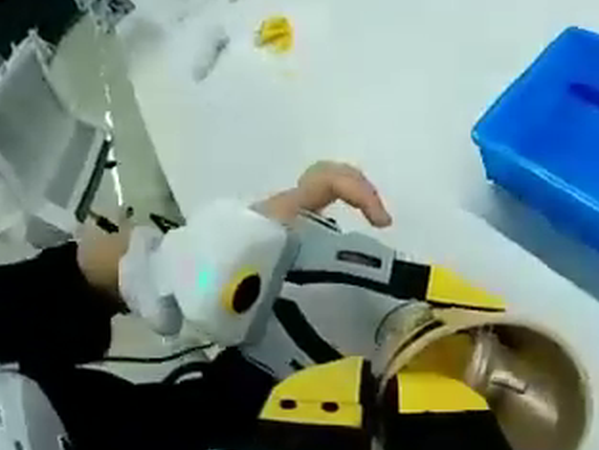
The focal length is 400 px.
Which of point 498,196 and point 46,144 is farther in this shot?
point 46,144

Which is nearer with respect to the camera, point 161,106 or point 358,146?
point 358,146

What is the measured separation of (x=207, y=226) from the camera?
0.212 meters

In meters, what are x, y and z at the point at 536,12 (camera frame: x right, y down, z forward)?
(0.301, -0.274, 0.403)

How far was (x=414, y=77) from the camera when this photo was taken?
17.78 inches

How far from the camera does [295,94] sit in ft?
1.789

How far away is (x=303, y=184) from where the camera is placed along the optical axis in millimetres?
282

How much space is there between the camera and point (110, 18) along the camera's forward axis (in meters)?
4.621

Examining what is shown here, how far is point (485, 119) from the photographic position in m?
0.286

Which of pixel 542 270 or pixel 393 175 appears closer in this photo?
pixel 542 270

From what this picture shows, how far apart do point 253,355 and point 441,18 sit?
19.36 inches

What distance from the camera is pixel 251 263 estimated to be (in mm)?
204

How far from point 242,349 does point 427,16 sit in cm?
50.0

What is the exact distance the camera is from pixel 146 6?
91.8 centimetres

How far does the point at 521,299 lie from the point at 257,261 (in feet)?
0.696

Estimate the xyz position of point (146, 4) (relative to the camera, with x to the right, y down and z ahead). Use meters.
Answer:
(-0.443, -0.559, 0.916)

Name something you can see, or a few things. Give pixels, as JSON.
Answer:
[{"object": "can", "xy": [488, 376]}]

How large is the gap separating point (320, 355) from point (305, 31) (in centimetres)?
56.1
